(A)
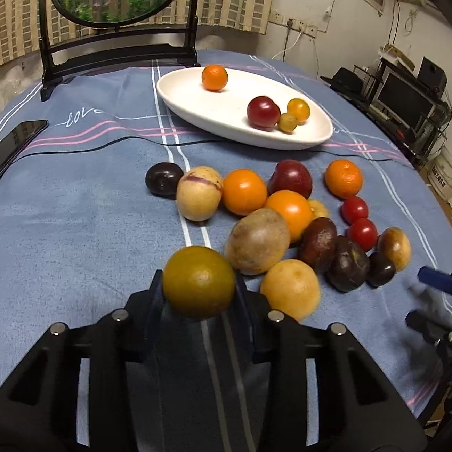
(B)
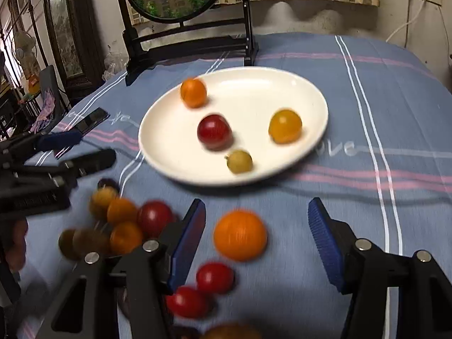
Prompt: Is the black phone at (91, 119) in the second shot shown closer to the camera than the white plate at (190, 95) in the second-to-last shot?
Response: no

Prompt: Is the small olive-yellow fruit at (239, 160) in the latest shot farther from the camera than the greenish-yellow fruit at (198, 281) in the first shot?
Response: yes

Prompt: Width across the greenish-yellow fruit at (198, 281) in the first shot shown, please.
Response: 3.7 cm

